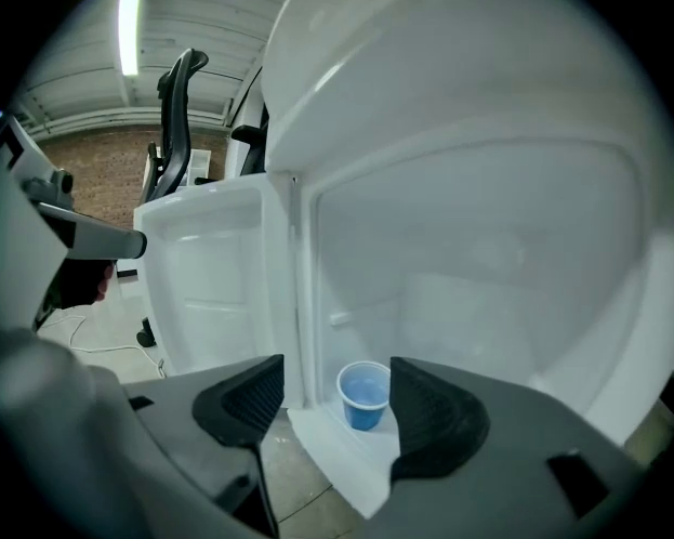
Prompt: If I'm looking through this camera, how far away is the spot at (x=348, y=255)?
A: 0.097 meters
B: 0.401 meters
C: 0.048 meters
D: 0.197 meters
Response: D

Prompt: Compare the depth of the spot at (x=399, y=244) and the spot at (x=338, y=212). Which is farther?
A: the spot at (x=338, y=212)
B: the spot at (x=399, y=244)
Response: B

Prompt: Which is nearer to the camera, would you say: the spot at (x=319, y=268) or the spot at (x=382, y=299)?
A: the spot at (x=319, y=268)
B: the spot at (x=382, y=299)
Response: A

